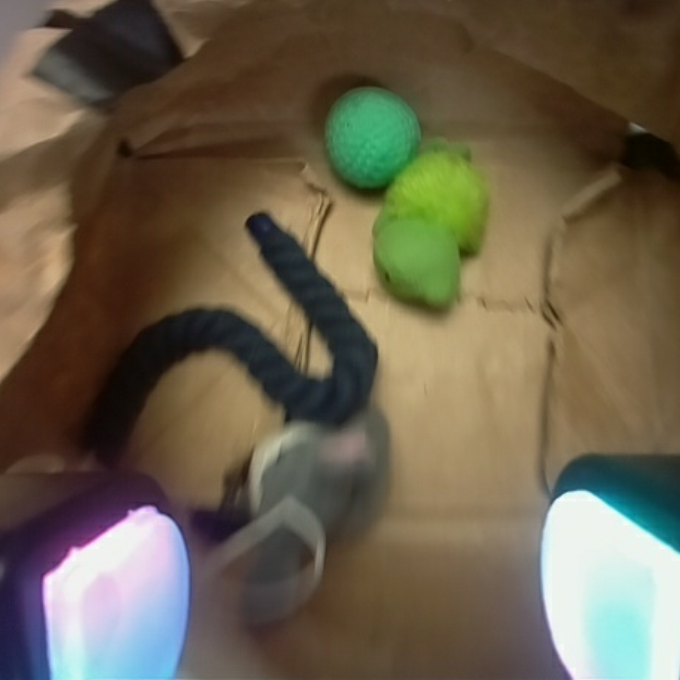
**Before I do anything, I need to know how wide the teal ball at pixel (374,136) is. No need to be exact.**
It measures about 0.04 meters.

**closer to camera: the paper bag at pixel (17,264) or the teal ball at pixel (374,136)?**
The paper bag, I think.

